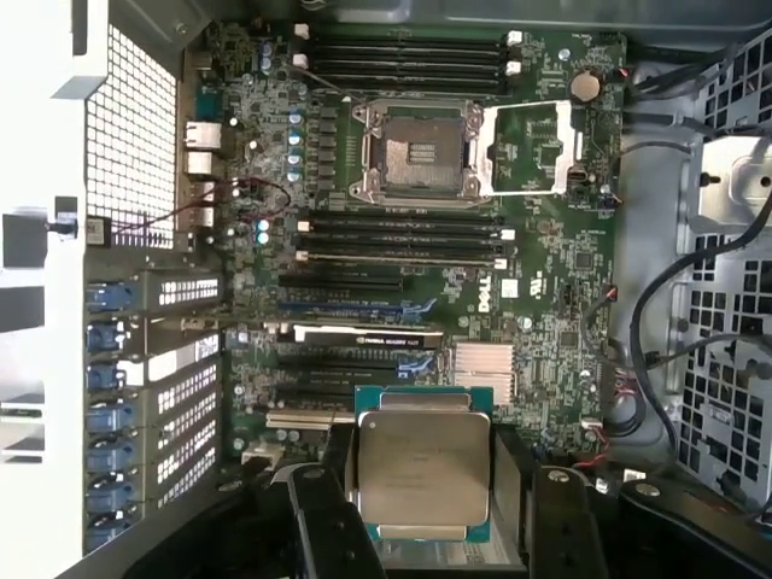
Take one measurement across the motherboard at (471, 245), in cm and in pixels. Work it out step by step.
Actual size ≈ 29.6 cm
Edges: (210, 239), (613, 249)
Apparent size = √((613 − 210)² + (249 − 239)²) = 403 px
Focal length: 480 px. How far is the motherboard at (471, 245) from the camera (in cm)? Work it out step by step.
Depth = focal length × actual size / apparent size = 480 × 29.6 / 403 = 35.3 cm
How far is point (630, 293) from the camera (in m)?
0.366
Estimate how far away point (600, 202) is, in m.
0.347
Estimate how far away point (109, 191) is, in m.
0.242
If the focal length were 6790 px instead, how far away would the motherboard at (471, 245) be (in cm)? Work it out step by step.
Depth = focal length × actual size / apparent size = 6790 × 29.6 / 403 = 498.7 cm
